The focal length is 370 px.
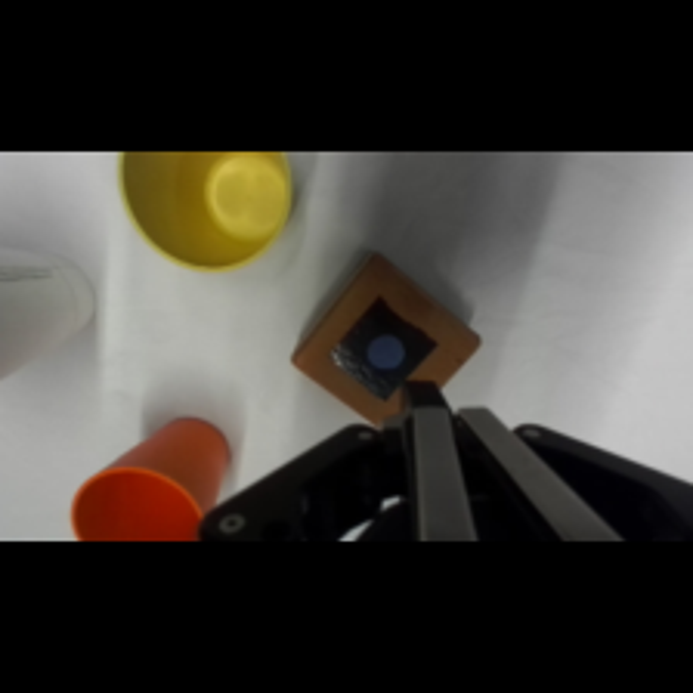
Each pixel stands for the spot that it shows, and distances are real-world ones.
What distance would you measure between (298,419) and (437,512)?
0.232 metres

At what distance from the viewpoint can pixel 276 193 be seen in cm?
25.0

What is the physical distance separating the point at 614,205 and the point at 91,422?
0.419 meters

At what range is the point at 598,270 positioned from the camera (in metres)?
0.265

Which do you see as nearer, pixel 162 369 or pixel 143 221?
pixel 143 221

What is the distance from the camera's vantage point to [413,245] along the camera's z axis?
0.261m

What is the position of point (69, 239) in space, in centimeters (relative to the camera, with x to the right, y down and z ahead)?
(-19.5, -7.8, 26.2)

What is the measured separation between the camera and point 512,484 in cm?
8.4

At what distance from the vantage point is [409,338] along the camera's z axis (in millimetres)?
238

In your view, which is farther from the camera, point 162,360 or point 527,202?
point 162,360

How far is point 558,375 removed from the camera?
28.7cm

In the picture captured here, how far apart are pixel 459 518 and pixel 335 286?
213 millimetres

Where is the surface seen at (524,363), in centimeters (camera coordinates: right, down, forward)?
(13.4, 0.9, 28.4)

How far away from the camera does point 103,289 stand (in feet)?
0.889

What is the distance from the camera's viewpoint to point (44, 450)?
1.010ft

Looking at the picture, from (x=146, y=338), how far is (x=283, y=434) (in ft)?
0.416

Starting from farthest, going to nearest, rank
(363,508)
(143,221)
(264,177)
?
(264,177)
(143,221)
(363,508)

